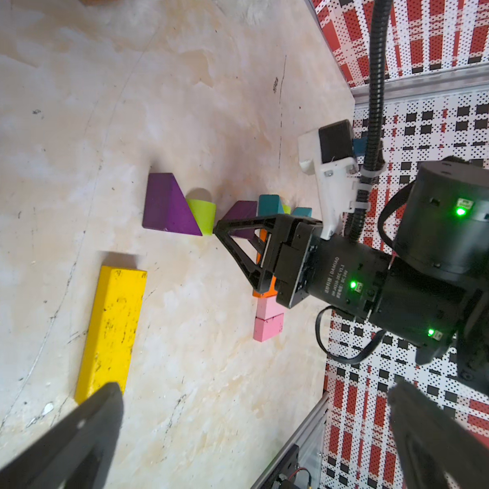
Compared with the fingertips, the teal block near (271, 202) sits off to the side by 2.1 cm right.
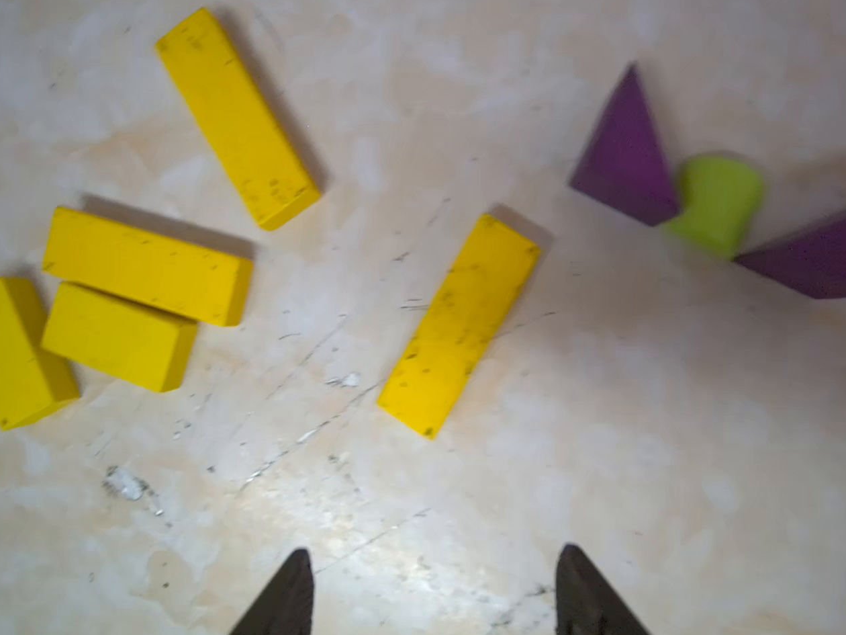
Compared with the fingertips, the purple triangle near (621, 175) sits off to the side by 7.7 cm right.
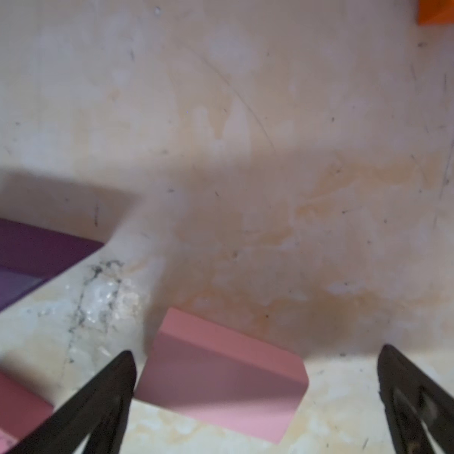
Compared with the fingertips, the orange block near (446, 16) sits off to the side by 6.5 cm right.
